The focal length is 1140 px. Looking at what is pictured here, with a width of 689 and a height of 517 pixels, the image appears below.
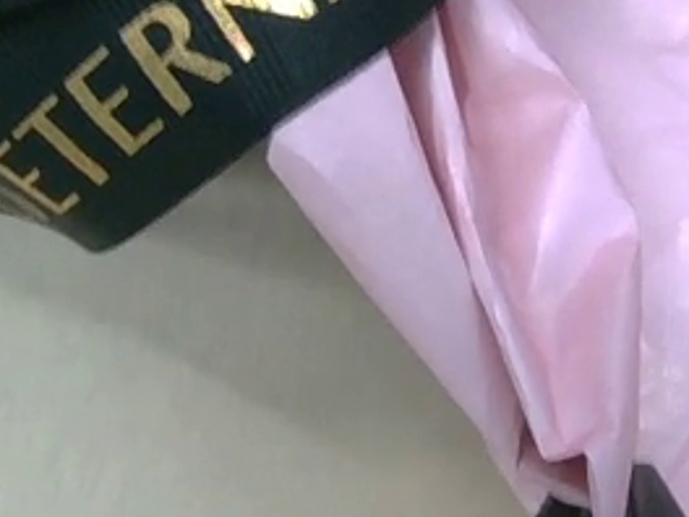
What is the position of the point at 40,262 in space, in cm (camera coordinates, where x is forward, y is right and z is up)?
(20.2, -4.8, 0.0)

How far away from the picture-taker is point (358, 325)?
0.653ft

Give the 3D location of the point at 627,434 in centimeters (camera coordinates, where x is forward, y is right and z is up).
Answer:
(12.4, 3.1, -2.0)

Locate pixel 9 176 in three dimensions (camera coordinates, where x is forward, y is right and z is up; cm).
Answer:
(12.6, -3.3, 0.9)

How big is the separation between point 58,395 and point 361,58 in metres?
0.110

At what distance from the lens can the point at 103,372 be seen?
0.202m

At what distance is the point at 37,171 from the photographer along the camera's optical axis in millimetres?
124

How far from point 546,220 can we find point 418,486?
0.279ft

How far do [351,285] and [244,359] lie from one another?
0.021 metres

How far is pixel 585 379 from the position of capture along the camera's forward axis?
0.123 metres

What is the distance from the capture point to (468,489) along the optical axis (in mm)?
198

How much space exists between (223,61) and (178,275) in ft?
0.309

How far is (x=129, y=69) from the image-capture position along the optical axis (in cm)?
11.4

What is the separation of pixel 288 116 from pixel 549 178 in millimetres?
32

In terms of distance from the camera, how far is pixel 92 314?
0.202 metres

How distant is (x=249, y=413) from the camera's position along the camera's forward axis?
0.657 ft

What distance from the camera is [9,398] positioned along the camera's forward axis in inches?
7.98
